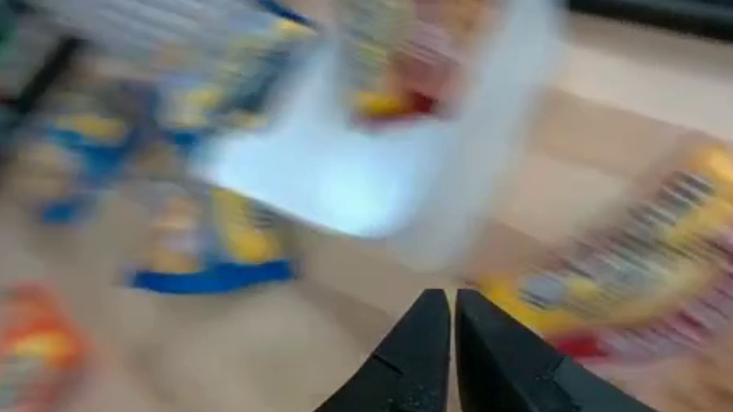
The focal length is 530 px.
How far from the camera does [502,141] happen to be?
27.4 cm

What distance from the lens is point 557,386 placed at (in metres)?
0.064

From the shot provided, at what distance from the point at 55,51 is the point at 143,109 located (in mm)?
266

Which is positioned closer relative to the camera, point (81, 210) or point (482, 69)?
point (482, 69)

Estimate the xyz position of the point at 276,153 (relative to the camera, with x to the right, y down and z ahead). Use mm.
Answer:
(-54, -32, 333)

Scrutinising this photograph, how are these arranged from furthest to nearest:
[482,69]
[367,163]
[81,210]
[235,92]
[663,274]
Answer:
[81,210] → [235,92] → [367,163] → [482,69] → [663,274]

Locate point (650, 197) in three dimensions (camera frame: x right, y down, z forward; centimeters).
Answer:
(12.1, -0.4, 22.0)

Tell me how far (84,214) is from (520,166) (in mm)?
395

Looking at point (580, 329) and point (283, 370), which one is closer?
point (580, 329)

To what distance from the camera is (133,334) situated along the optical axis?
0.399 meters

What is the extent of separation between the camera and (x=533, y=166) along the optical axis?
0.292 meters

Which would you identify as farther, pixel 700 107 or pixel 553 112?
pixel 553 112

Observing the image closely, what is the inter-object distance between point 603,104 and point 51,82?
0.588 metres

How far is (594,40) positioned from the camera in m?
0.307

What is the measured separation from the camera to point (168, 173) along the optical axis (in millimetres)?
412

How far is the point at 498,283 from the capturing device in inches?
9.74

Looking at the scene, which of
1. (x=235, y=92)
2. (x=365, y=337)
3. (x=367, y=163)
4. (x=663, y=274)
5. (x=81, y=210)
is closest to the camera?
(x=663, y=274)

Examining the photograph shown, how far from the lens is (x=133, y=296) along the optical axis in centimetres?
41.7

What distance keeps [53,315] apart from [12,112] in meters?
0.298

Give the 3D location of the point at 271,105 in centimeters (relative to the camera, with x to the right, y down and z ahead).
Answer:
(-7.1, -7.6, 42.0)

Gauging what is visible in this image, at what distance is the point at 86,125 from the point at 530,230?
0.394 m

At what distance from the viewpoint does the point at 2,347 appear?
416 mm

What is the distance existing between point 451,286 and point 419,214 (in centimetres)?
7.3
